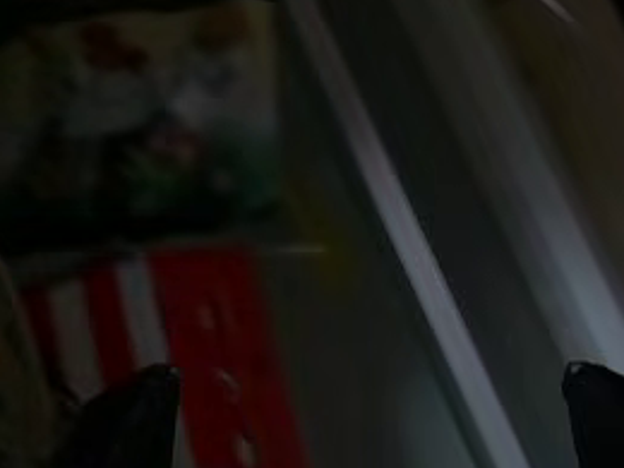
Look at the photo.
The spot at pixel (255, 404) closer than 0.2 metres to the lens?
no
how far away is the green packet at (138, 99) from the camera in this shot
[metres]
~0.362 metres
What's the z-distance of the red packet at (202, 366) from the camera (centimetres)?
~34.5 centimetres
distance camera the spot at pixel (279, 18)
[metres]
~0.384 metres
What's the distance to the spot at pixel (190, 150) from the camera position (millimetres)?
~362 millimetres
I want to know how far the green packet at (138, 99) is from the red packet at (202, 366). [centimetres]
~10.0 centimetres
